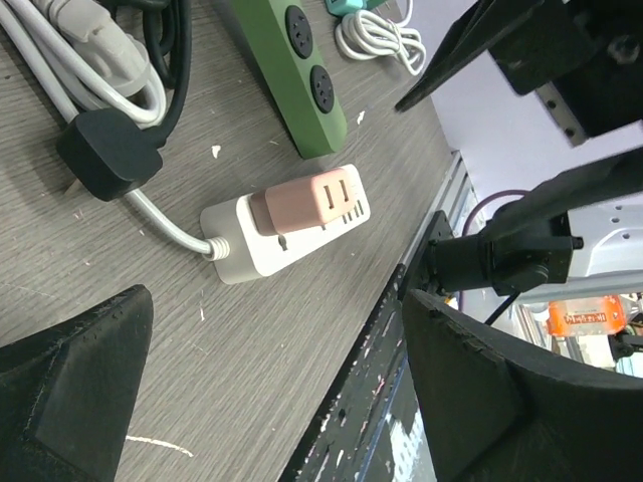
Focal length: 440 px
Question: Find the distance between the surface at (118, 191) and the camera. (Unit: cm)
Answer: approximately 17.4 cm

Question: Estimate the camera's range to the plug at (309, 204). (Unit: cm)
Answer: approximately 22.4 cm

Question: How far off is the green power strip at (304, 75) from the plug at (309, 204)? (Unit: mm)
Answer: approximately 133 mm

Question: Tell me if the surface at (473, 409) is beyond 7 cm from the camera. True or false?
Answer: true

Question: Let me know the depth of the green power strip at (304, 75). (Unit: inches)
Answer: approximately 12.3 in

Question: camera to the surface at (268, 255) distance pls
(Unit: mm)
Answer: approximately 251 mm

